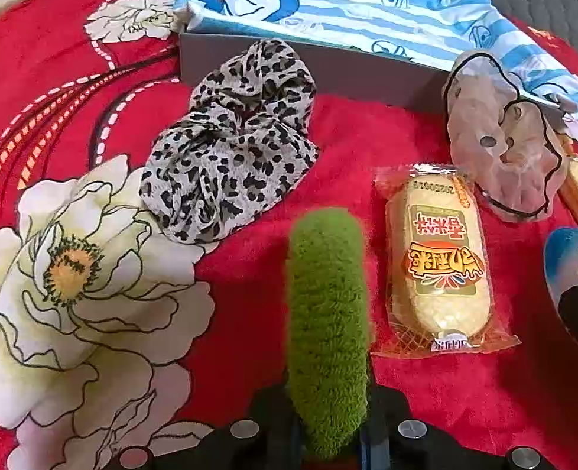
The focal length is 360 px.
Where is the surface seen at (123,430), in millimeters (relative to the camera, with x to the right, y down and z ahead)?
(-58, 64, 102)

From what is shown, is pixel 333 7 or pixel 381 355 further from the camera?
pixel 333 7

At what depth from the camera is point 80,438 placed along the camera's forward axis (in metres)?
0.099

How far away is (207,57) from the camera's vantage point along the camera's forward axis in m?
0.200

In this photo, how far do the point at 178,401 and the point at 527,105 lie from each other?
0.243 meters

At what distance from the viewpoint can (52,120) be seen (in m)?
0.160

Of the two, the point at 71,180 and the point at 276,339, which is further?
the point at 71,180

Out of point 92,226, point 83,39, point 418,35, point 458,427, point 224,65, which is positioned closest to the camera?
point 458,427

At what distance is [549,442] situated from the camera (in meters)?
0.112

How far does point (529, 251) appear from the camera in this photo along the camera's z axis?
17.4 centimetres

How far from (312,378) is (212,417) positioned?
52 millimetres

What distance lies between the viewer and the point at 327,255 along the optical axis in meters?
0.083

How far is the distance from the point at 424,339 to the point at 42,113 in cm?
21.7

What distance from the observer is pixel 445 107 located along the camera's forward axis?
0.643 ft

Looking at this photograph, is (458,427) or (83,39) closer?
(458,427)

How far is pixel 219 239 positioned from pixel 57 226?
0.073 metres

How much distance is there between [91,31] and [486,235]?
11.72 inches

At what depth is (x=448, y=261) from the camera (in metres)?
0.137

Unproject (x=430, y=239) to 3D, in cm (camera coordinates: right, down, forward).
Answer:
(5.8, 0.1, 14.2)

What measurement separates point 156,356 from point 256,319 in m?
0.041

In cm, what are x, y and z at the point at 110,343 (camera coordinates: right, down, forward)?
(-6.7, 3.8, 11.9)

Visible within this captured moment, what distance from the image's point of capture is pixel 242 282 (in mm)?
142

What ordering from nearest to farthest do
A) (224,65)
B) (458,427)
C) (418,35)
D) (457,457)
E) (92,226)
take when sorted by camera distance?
(457,457) < (458,427) < (92,226) < (224,65) < (418,35)
